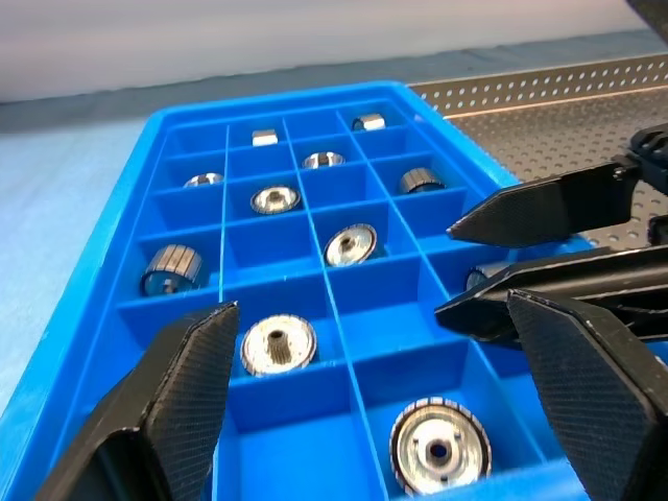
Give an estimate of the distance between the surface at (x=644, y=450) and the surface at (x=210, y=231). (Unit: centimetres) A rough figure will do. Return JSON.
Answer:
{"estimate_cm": 22}
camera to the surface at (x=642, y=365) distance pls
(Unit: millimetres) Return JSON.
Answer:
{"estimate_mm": 66}
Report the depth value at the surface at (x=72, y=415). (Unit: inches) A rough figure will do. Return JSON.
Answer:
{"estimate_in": 6}
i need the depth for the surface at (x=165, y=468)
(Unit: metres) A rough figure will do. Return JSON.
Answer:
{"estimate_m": 0.06}
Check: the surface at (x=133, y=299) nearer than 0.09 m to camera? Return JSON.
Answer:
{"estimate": false}
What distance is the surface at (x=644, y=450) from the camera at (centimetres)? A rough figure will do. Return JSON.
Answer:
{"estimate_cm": 6}
